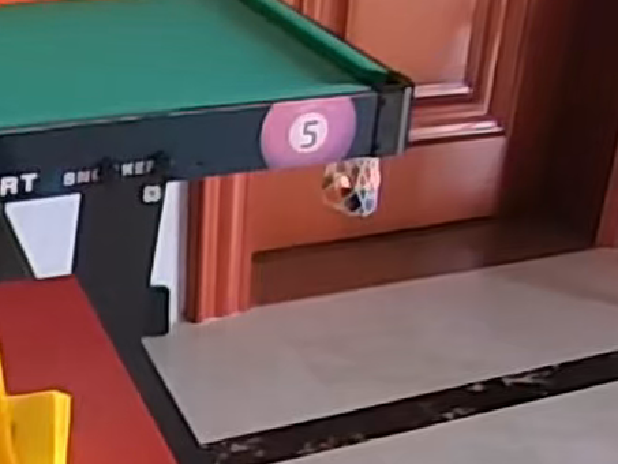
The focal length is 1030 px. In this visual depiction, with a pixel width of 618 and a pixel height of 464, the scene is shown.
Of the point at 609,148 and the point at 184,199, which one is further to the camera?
the point at 609,148

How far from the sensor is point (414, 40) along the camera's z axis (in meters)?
2.052

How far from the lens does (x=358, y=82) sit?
3.437ft

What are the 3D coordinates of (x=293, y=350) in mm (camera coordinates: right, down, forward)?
(-27, 205, 1784)

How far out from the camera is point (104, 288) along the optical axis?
97.3 cm

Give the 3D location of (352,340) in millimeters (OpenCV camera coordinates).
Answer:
(74, 186, 1768)

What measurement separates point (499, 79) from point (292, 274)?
0.665 meters

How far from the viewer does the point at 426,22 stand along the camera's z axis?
6.721ft

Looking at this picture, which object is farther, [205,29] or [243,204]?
[243,204]

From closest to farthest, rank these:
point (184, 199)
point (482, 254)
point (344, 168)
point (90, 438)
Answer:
point (90, 438)
point (344, 168)
point (184, 199)
point (482, 254)

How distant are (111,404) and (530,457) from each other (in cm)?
116.5

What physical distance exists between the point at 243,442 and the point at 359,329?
32.2cm

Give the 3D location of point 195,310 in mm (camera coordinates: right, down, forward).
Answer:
(-206, 143, 1862)

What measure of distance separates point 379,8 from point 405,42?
0.333 ft

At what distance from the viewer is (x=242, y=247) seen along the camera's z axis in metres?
1.845

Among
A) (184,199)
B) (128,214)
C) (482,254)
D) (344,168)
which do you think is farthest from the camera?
(482,254)

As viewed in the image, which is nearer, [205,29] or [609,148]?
[205,29]

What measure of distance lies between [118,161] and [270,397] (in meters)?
0.915

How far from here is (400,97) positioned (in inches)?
40.26

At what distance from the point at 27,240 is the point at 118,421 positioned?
0.670m

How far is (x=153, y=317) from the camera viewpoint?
1807 millimetres

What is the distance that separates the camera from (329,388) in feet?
5.693

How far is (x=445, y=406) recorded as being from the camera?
170.9 centimetres
